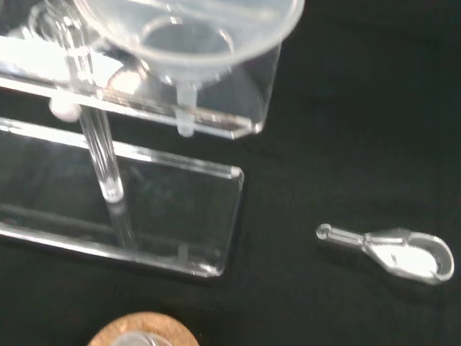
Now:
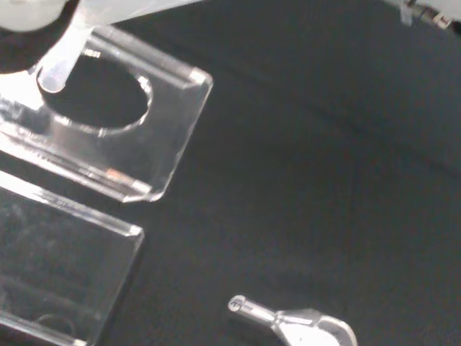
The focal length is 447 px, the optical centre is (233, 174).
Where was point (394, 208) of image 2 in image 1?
out of view
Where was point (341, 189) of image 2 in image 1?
[421, 111]
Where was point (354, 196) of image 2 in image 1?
[437, 115]
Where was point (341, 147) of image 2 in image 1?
[417, 66]
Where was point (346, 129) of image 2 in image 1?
[420, 46]
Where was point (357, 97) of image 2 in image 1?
[429, 9]
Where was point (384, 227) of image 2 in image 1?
out of view
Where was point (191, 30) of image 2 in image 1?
out of view
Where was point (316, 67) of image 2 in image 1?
out of view
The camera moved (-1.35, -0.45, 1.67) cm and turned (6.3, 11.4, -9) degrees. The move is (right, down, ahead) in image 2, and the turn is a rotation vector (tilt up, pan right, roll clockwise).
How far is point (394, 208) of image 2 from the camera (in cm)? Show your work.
Match in image 1: out of view, so can't triangulate
Depth ≈ 47.1 cm
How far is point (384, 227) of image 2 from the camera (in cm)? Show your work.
Match in image 1: out of view, so can't triangulate
Depth ≈ 45.1 cm
